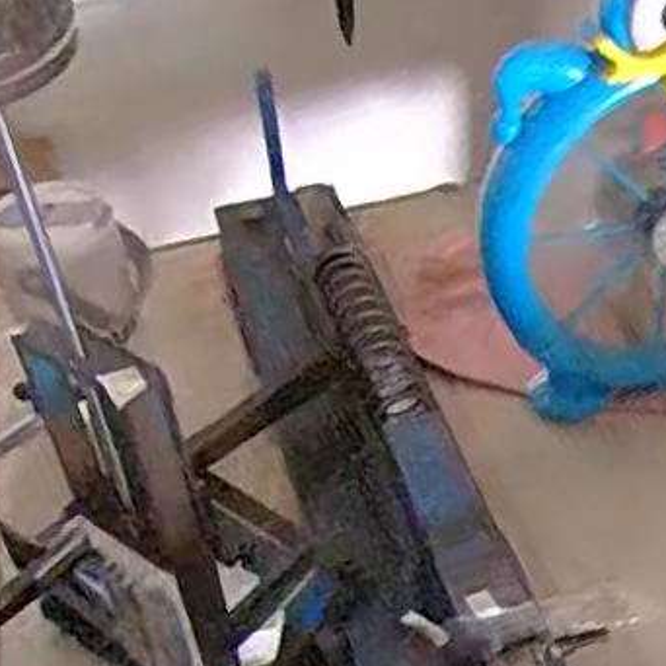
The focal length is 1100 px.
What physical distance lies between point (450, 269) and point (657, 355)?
7.44 inches

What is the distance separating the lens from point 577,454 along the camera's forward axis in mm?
760

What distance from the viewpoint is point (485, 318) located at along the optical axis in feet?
2.775

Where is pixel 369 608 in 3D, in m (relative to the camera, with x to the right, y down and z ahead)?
(0.019, 0.146, 0.570)

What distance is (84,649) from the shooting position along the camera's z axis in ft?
2.017

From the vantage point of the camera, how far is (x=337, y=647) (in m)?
0.577

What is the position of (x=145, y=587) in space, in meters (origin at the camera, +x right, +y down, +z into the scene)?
(-0.078, 0.107, 0.457)

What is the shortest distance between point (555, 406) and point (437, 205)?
253 mm

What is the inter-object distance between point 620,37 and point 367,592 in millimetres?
334

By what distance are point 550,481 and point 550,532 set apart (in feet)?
0.117

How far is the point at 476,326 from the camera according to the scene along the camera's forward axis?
0.844 m

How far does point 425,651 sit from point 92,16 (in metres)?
0.992

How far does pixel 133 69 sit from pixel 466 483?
102.5 centimetres

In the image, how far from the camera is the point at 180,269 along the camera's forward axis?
944 mm

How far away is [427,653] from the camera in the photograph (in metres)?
0.565

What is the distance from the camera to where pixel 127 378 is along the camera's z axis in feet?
1.266

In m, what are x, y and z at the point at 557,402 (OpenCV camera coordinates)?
(0.156, 0.049, 0.754)

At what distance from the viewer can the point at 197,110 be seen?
5.026 ft
